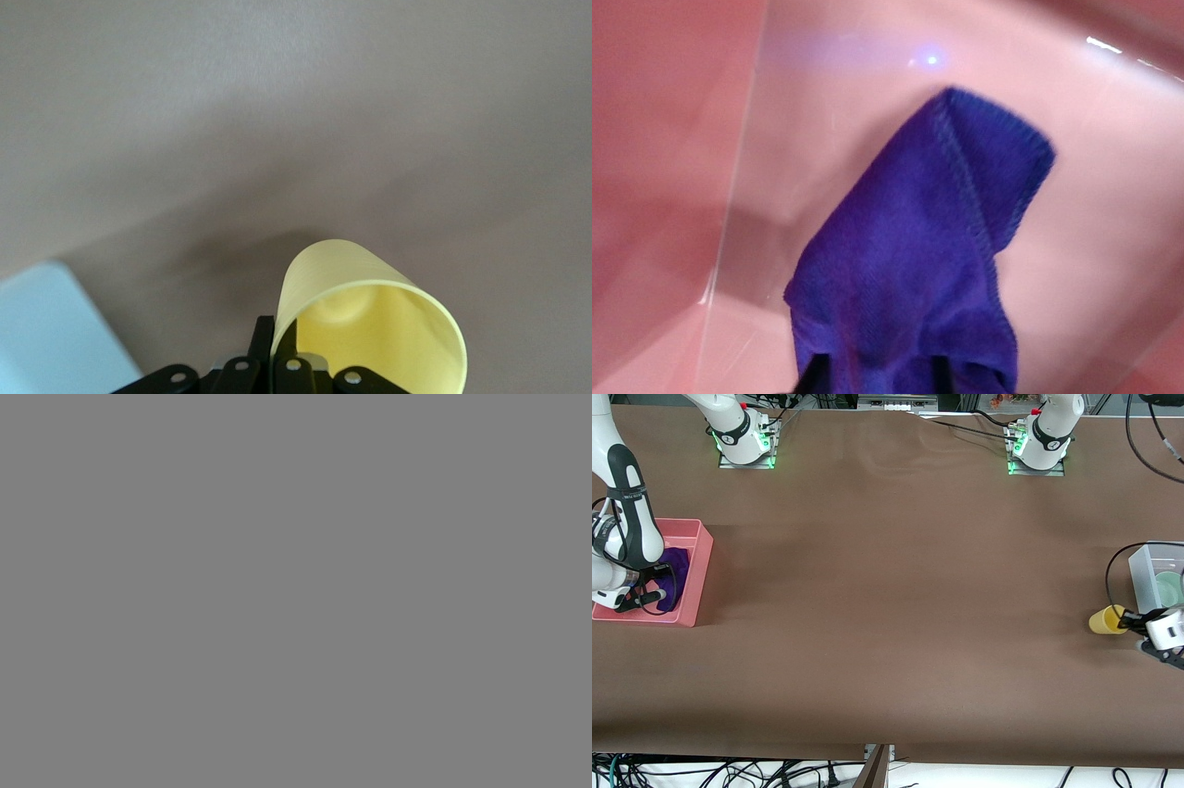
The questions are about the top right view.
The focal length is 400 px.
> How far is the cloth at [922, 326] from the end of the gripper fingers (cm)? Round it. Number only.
3
